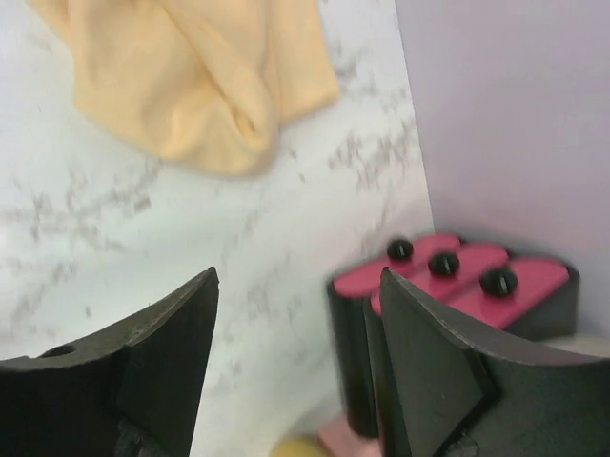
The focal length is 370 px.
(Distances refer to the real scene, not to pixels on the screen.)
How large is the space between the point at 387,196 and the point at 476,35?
0.601 ft

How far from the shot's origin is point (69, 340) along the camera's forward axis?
29.0cm

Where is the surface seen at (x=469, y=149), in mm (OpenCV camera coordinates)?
(180, -86, 402)

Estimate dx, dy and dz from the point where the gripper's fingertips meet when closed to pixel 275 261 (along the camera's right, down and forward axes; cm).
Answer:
(-2.6, 1.2, 22.9)

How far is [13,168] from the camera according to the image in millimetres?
252

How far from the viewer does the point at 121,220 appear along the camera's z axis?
0.294 m

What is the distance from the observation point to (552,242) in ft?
1.208

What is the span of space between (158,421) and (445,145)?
416 mm

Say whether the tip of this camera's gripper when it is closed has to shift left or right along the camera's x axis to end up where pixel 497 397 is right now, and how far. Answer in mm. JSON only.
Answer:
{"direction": "right", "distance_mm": 34}

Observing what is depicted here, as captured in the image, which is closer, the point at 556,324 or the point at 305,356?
the point at 556,324

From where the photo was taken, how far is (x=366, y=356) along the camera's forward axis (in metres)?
0.389

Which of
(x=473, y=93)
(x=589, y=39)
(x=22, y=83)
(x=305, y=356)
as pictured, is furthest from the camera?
(x=305, y=356)

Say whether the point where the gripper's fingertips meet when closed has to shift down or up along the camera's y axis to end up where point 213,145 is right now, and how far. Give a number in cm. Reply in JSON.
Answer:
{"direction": "up", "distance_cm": 8.7}

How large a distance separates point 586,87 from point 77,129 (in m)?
0.386

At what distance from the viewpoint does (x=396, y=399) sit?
0.358 m

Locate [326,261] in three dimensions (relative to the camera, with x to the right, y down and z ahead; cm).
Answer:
(2.5, 3.5, 41.2)

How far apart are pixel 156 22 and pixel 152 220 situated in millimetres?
148

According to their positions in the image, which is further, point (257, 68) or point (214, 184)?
point (214, 184)

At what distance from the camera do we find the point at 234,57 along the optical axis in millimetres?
270

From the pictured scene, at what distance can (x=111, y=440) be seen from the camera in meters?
0.069

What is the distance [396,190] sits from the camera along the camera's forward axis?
0.448 meters

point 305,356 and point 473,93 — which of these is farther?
point 305,356

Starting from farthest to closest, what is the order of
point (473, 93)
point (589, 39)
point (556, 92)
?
1. point (473, 93)
2. point (556, 92)
3. point (589, 39)

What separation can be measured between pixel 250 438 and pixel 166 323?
0.373m

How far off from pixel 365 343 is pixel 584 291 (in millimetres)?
221

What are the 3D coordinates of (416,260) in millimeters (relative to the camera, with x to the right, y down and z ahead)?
(127, 35, 416)

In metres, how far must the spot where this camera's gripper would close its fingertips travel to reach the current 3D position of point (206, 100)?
0.191
